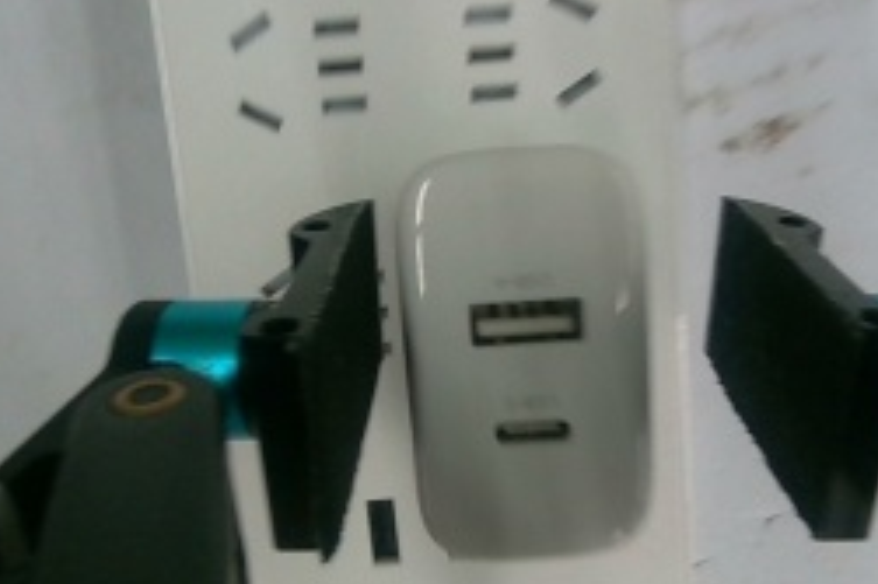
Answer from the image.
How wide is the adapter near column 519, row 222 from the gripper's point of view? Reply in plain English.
Best guess: 3.8 cm.

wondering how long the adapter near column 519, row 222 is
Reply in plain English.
About 6.5 cm, I think.

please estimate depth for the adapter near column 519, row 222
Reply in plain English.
Depth: 11.8 cm.

